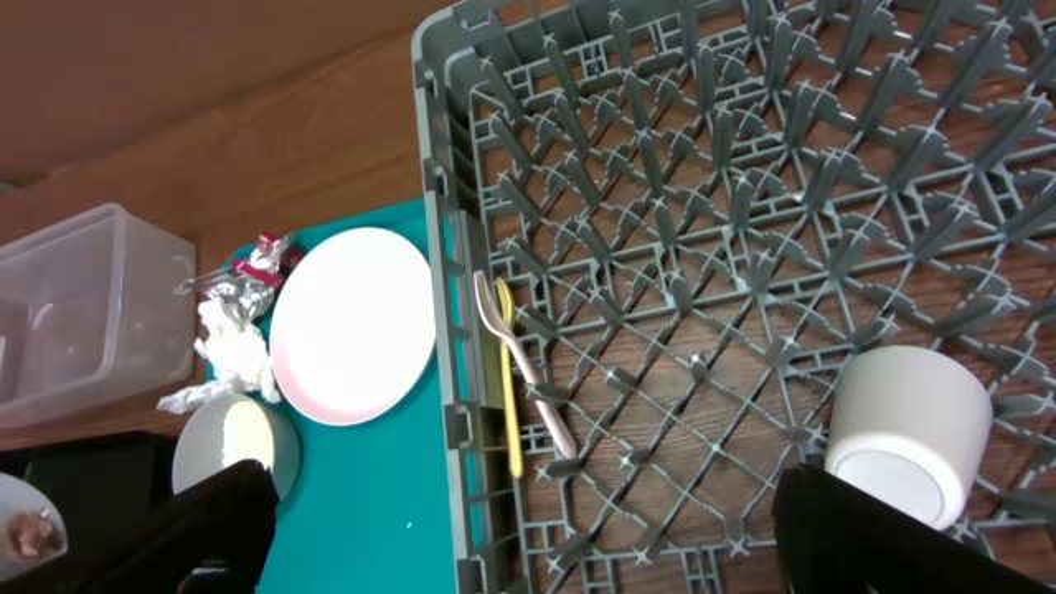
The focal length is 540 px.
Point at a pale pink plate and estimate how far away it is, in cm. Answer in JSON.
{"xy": [353, 330], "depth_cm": 51.2}
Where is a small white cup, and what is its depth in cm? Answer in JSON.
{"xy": [911, 410], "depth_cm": 26.3}
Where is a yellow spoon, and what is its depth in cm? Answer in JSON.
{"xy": [500, 282], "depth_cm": 44.3}
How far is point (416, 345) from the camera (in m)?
0.484
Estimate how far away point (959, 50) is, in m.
0.378
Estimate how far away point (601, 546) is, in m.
0.387
